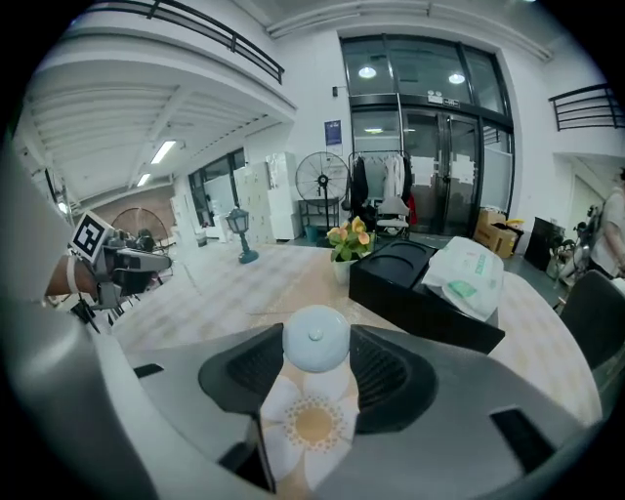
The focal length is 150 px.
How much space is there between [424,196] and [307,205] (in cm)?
246.3

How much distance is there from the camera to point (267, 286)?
0.365 meters

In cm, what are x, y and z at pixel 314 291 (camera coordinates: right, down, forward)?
(-0.1, 8.5, 33.5)

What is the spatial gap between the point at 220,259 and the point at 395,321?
0.622 meters

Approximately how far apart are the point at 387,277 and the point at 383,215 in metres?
2.764

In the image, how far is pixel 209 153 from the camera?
347.3 cm

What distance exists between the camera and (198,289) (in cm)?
36.4

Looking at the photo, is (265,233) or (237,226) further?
(265,233)

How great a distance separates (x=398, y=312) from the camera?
0.701 feet

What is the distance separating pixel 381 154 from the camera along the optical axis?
7.356 ft

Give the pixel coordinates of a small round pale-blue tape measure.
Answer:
[316,340]

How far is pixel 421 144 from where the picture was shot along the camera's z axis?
6.936 ft

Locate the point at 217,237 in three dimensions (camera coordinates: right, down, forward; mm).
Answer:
(-3578, -612, 4813)

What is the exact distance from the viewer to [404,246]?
0.328 meters

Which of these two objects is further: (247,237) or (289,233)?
(247,237)

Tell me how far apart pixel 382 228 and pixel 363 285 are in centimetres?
264.4

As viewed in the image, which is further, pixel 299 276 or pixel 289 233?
pixel 289 233

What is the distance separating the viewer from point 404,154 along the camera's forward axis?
2.103 metres
